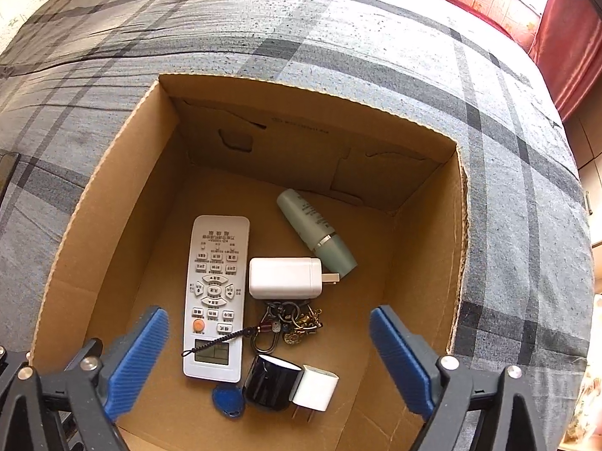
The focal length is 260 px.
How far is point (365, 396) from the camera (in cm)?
16.6
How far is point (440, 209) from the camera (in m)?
0.144
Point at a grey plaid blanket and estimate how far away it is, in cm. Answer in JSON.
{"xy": [376, 41], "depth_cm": 32.4}
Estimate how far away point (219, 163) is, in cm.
23.9
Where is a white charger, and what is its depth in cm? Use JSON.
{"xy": [274, 278], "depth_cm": 17.6}
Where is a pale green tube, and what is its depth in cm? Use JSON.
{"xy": [312, 228], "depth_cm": 20.8}
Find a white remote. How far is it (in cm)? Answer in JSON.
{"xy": [217, 261], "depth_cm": 20.0}
